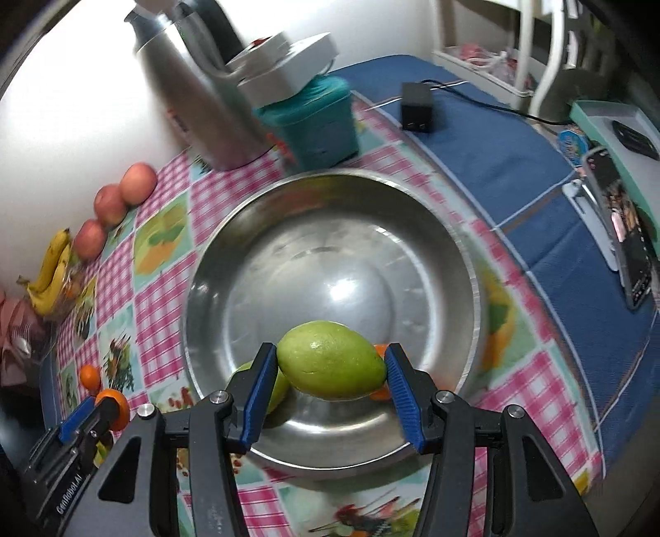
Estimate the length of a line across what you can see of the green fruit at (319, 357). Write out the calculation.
True size: about 3.8 cm
Edges: (313, 320), (327, 400)
Size in the image = sqrt((327 - 313)^2 + (400 - 320)^2) = 81 px
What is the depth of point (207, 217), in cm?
26.7
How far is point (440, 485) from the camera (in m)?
0.04
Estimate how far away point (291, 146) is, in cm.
20.4
